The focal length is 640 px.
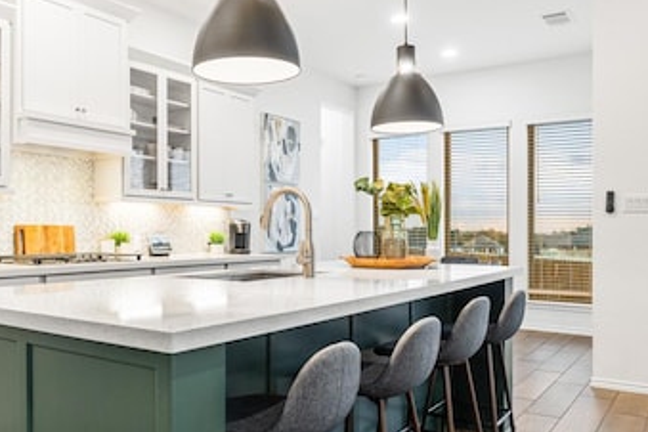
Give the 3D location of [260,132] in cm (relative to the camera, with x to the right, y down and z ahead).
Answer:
(-69, -88, 678)

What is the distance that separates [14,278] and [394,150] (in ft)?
19.2

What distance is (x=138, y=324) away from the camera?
135 cm

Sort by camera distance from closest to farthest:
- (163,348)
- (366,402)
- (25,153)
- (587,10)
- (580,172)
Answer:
(163,348)
(366,402)
(25,153)
(587,10)
(580,172)

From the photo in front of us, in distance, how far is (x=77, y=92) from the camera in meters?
4.16

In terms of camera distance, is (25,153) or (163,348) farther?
(25,153)

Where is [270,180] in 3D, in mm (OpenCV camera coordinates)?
(-601, -382, 6895)

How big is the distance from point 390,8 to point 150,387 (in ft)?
16.6

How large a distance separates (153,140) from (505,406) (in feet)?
10.5

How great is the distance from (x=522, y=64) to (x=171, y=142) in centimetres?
443

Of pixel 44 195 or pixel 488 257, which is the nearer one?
pixel 44 195

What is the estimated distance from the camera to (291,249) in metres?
7.29

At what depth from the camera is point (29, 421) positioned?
1.55 metres

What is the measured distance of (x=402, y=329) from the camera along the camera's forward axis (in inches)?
122

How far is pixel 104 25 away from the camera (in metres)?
4.38

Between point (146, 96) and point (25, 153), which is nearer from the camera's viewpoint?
point (25, 153)

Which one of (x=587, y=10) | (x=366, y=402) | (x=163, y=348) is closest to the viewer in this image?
(x=163, y=348)

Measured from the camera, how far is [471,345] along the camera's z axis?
8.86 ft

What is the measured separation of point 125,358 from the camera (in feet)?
4.50

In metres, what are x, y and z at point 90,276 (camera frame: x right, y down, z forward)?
(-1.50, 0.39, 3.92)

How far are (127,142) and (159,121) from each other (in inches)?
21.6

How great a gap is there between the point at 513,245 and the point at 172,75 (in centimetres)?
450

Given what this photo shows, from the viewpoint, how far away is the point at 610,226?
4777 millimetres
